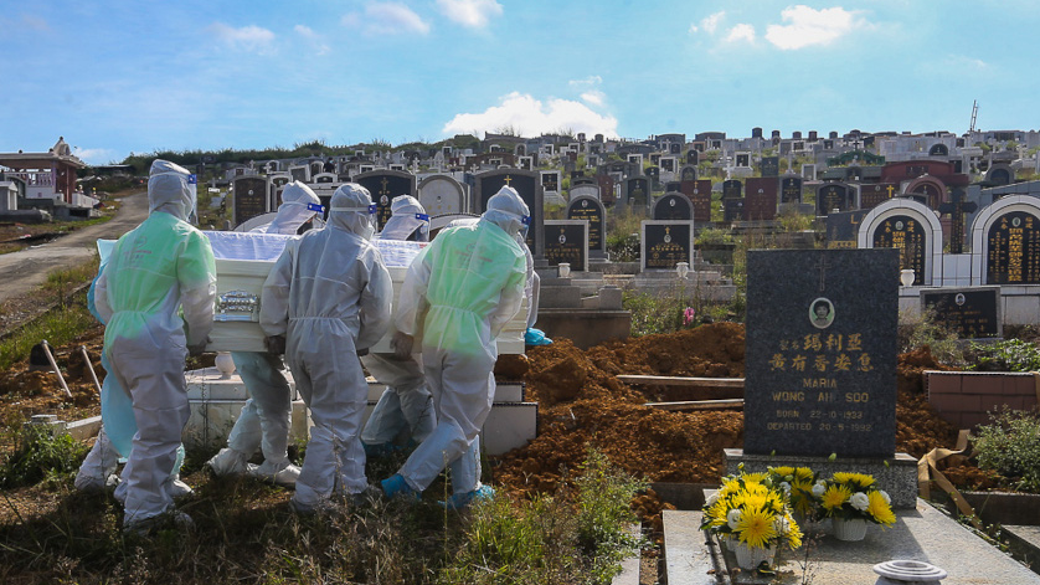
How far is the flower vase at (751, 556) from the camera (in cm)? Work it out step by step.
Edge pixels: (733, 550), (773, 558)
Actual size ≈ 19.2 cm
Size in pixels = √((773 − 733)² + (558 − 550)²) = 41 px
Focal length ≈ 810 px
Depth = focal length × actual size ÷ size in pixels = 810 × 19.2 ÷ 41 = 379.3 cm
